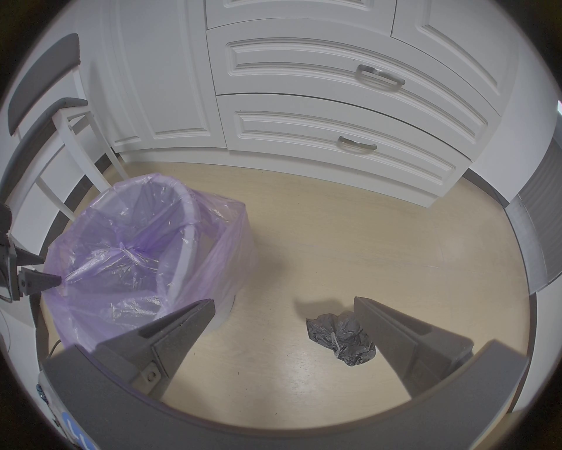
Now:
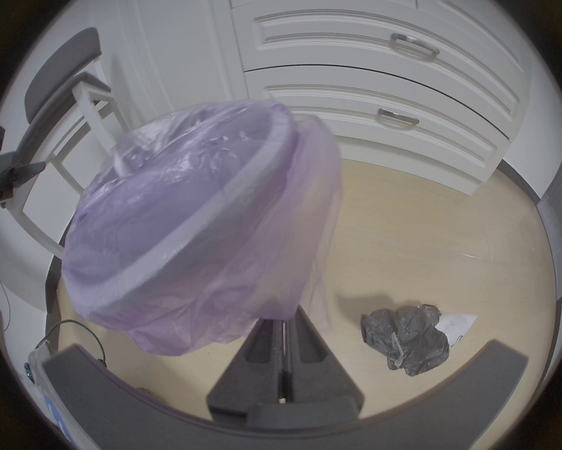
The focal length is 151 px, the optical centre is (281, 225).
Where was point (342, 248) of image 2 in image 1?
[299, 262]
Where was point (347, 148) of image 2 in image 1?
[310, 168]
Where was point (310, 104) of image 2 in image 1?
[276, 130]
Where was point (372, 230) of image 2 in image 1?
[327, 245]
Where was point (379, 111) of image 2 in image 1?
[340, 138]
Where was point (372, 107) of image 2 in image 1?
[333, 135]
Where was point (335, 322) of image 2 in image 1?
[293, 323]
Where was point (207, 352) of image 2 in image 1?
[193, 353]
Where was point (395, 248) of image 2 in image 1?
[345, 261]
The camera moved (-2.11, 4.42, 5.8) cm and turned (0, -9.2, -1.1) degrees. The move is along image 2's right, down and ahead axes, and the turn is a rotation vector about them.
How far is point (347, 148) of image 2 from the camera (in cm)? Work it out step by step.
Same point in image 1: (310, 168)
Lens distortion: too large to triangulate
Depth ≈ 40.0 cm
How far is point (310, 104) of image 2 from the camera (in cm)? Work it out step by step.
Same point in image 1: (276, 130)
Lens distortion: too large to triangulate
Depth ≈ 32.5 cm
